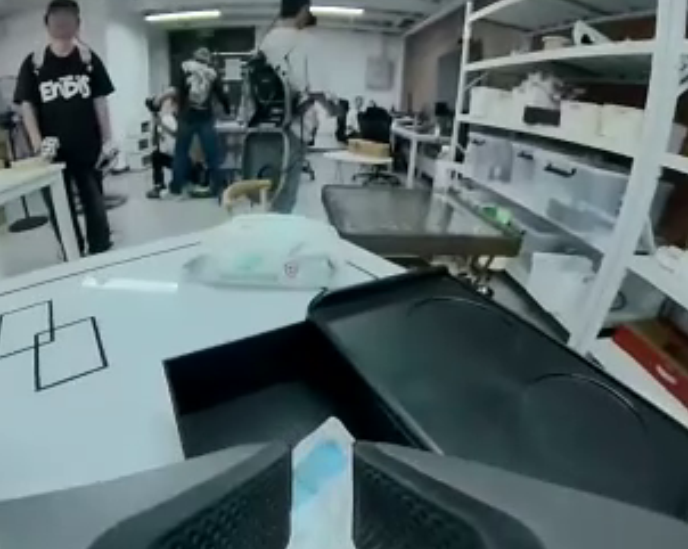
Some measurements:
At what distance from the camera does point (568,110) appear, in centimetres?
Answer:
156.3 cm
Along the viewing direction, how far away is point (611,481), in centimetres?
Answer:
13.4 cm
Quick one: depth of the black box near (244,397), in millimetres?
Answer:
251 mm
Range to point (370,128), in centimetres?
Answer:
485.4 cm
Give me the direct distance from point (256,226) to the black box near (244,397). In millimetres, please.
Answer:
229 mm
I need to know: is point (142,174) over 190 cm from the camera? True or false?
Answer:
true
